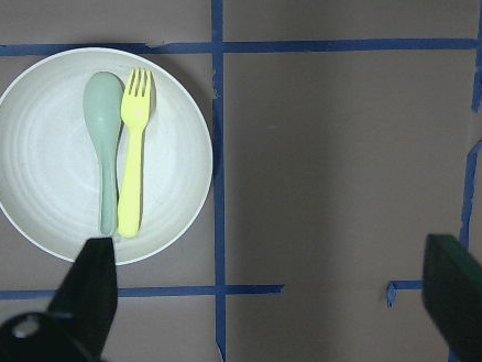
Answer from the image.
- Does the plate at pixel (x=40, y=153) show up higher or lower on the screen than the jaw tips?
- Higher.
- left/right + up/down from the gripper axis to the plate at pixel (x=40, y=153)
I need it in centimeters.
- Left by 19.5 centimeters, down by 5.4 centimeters.
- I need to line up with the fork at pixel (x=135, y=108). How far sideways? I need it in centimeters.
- Left by 10.1 centimeters.
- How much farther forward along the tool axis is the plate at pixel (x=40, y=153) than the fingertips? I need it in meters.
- Approximately 0.307 meters.
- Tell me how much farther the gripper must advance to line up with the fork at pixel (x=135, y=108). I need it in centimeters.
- Approximately 29.3 centimeters.
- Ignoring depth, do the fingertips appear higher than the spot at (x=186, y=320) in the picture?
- Yes.
